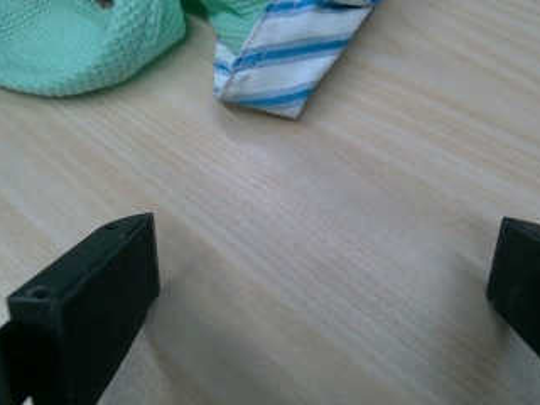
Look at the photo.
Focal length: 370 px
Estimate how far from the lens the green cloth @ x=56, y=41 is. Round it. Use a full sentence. In camera coordinates, the green cloth @ x=56, y=41 has a depth of 6 in.
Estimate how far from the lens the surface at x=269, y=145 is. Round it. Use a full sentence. In camera coordinates, the surface at x=269, y=145 has a depth of 5 in.
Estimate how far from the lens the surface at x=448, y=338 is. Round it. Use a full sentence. In camera coordinates, the surface at x=448, y=338 has a depth of 4 in.
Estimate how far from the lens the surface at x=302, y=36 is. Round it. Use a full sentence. In camera coordinates, the surface at x=302, y=36 has a depth of 5 in.
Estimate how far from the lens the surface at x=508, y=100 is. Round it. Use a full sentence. In camera coordinates, the surface at x=508, y=100 has a depth of 5 in.
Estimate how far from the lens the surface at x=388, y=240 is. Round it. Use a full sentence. In camera coordinates, the surface at x=388, y=240 has a depth of 4 in.
